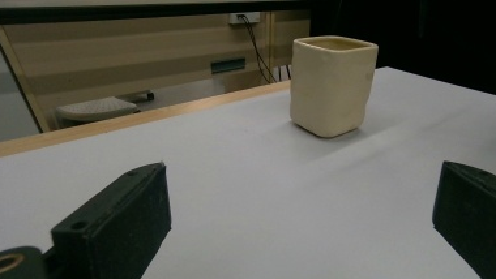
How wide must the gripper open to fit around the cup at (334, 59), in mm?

96 mm

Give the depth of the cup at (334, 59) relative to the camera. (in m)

0.299 m

